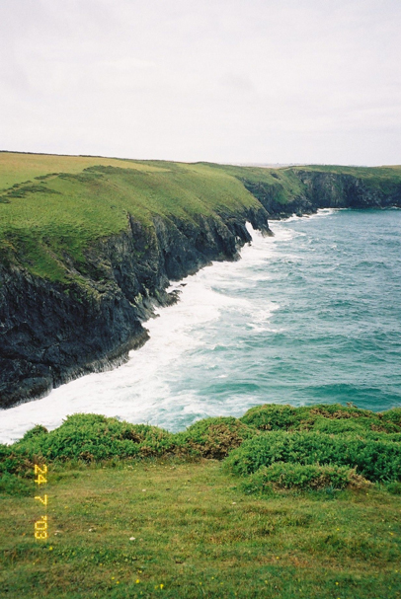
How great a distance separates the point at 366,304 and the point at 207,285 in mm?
21464

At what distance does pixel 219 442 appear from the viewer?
2092cm

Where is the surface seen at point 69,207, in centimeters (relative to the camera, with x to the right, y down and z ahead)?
(-1485, -1042, 4906)

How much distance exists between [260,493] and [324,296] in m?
46.5

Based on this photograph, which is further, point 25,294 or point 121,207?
point 121,207

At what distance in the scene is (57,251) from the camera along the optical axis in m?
39.5

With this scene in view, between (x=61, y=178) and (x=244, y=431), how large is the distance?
1974 inches

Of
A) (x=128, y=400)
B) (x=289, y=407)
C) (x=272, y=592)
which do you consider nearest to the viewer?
(x=272, y=592)

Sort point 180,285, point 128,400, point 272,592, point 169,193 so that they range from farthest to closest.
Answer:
1. point 169,193
2. point 180,285
3. point 128,400
4. point 272,592

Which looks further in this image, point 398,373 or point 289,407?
point 398,373

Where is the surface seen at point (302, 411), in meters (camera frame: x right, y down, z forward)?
(5.61, 6.18, 23.75)

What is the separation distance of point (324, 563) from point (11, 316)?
28048mm

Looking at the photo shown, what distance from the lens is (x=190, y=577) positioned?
10055 millimetres

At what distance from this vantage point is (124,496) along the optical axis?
49.2 feet

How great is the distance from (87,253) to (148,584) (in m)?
35.2

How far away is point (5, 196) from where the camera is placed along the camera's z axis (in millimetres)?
45969

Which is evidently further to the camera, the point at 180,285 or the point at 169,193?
the point at 169,193

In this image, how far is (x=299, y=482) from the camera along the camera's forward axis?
15.5 m

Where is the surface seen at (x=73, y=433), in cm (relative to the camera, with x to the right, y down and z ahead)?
(-593, 628, 2022)

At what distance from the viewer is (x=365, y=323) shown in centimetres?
4819

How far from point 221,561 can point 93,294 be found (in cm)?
2960

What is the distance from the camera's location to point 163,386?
112ft

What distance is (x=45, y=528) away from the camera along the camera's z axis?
39.3ft
